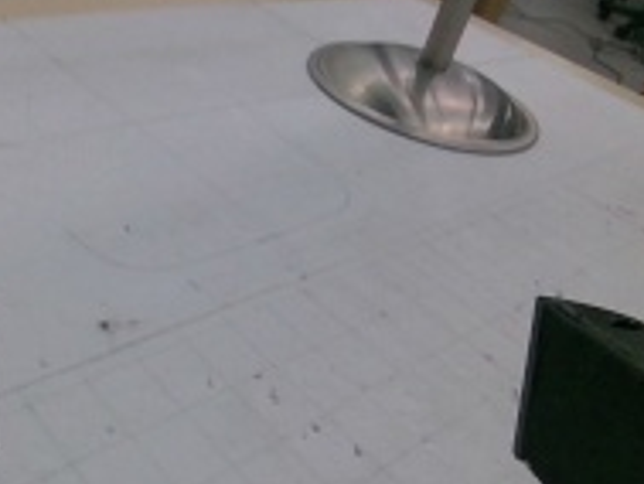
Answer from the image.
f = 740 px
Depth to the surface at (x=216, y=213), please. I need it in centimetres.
Around 31.2cm.
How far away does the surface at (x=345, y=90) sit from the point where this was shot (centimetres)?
Around 45.6cm.
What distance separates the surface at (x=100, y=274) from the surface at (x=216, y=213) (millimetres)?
Around 70mm.
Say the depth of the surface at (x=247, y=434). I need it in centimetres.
Around 21.7cm.
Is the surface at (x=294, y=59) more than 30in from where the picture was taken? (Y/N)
N.
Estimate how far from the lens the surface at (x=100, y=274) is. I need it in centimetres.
Around 25.5cm.
